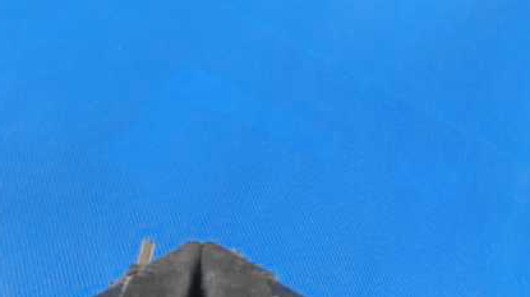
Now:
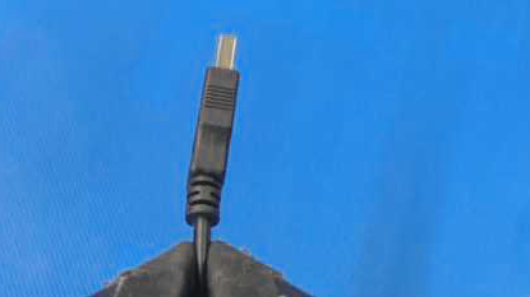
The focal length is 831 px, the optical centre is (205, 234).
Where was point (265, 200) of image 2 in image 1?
hidden
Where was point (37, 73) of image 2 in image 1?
[25, 123]
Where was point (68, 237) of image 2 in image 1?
[32, 272]
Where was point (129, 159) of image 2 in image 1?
[100, 212]
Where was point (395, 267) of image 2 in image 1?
out of view
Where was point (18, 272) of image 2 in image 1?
out of view
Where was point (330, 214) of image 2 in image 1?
out of view
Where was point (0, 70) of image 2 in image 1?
out of view
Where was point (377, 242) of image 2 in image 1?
out of view
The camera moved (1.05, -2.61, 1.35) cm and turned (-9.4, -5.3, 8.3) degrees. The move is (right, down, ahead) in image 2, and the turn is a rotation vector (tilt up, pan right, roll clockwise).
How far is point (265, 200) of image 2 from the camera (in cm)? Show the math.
In image 1: hidden, so can't triangulate
Depth by eye ≈ 25.8 cm
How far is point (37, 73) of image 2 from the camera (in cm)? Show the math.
In image 1: (25, 123)
Lens distortion: small
Corrected for the turn = (25, 123) rotated by (9.4, 5.3, -8.3) degrees = (75, 6)
Shift in y = 6 - 73 = -67 px
Pixels from centre = 6 - 234 = -228 px
Depth = (focal length * move down - pixels from centre * move ahead) / shift = (831 * (-2.61) - (-228) * 1.35) / (-67) = (-2168.91 - (-307.8)) / (-67) = -1861.11 / (-67) = 27.8 cm
